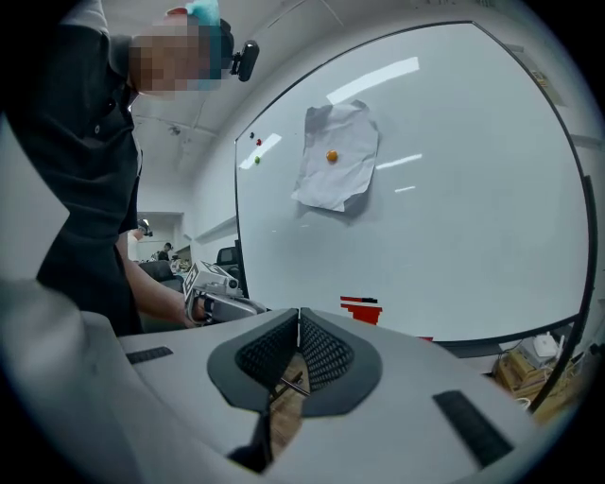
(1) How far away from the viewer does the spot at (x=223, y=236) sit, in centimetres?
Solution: 191.8
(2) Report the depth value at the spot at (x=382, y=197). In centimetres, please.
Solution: 28.0
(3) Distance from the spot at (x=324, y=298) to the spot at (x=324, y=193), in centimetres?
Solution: 28.6
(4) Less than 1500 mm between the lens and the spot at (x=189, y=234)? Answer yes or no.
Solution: no
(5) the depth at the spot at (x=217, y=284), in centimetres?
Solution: 23.7
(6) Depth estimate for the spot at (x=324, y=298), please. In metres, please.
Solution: 0.385
